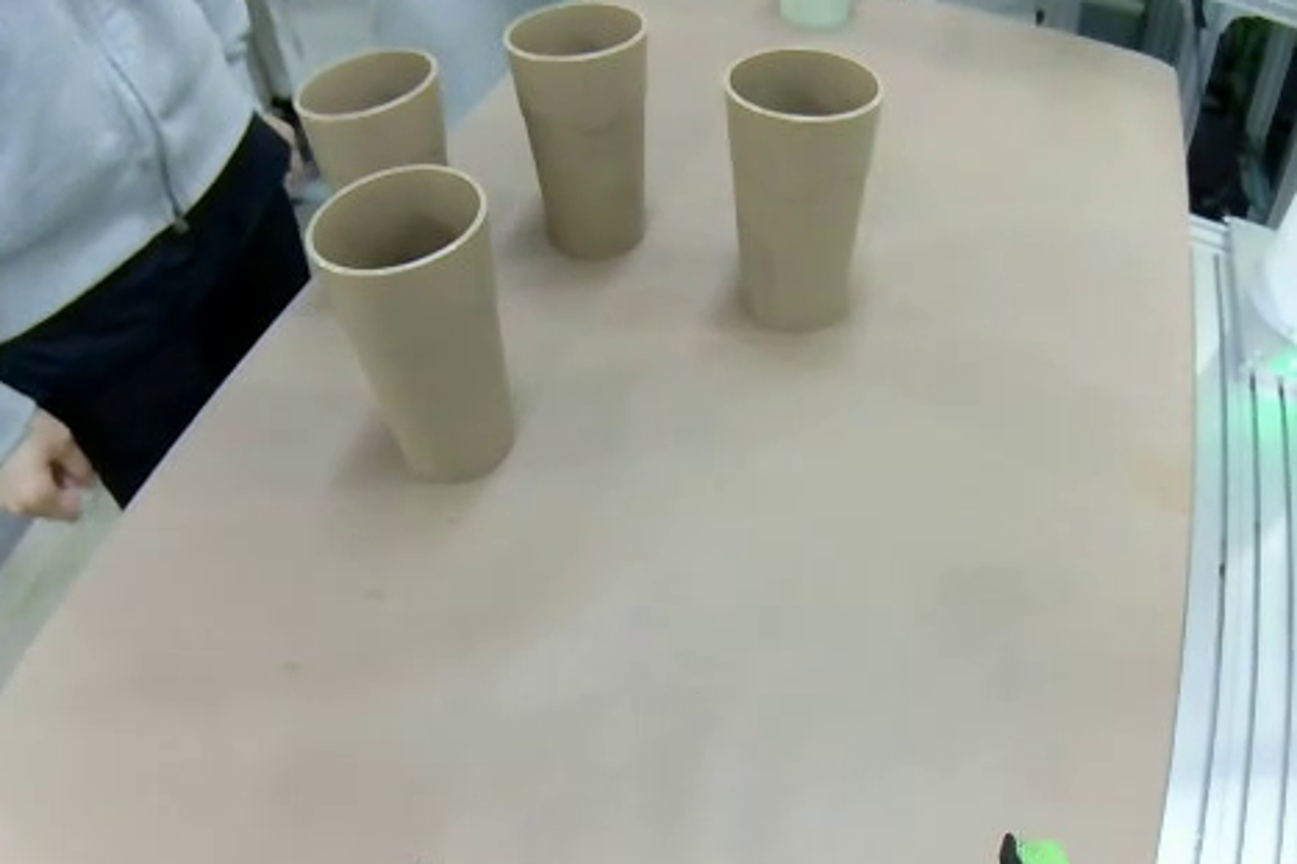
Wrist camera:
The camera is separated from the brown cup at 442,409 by 51.1 centimeters.
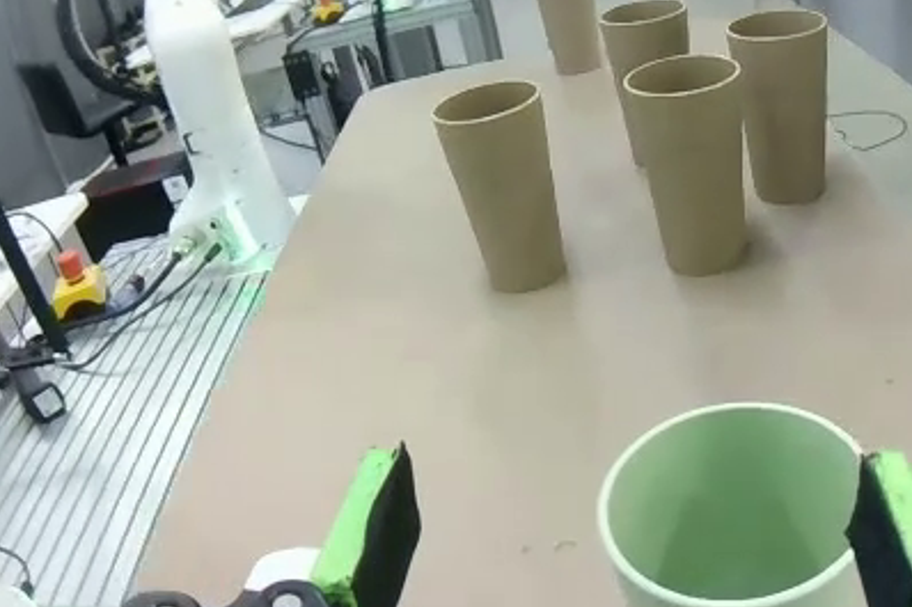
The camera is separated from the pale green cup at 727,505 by 30.0 centimeters.
